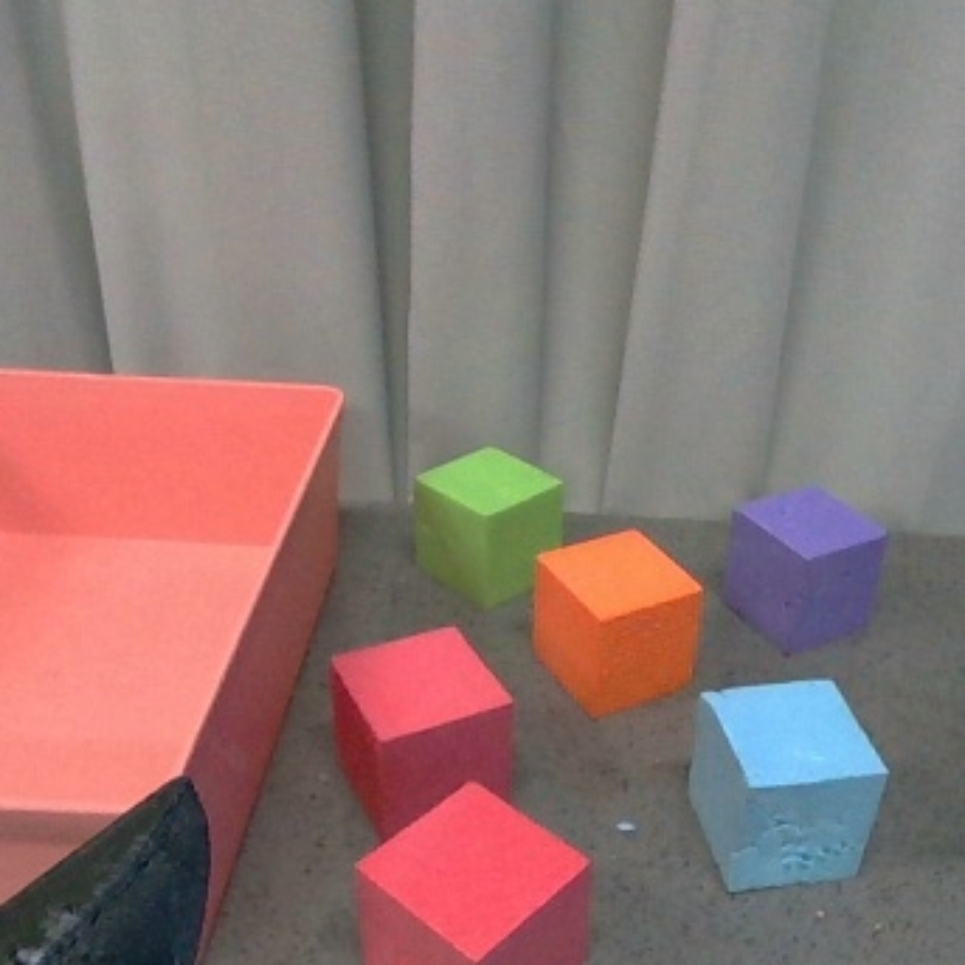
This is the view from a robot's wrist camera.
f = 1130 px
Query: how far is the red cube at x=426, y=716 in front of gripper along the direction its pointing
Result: Measured along the approach axis, the fingertips are short of the red cube at x=426, y=716 by 11.6 inches.
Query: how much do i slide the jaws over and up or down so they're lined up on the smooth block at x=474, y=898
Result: You point straight at the smooth block at x=474, y=898 after moving 1.6 inches to the left and 8.0 inches down.
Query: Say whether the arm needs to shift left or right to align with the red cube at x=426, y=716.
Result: To bring the tool in line with the red cube at x=426, y=716, nudge it left.
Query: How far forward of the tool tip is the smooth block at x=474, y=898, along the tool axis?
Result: The forward distance from the fingertips along the tool axis to the smooth block at x=474, y=898 is 7.9 inches.
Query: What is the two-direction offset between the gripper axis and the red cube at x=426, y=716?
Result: The alignment correction needed for the red cube at x=426, y=716 in the tool frame is 2.6 inches to the left and 7.6 inches down.
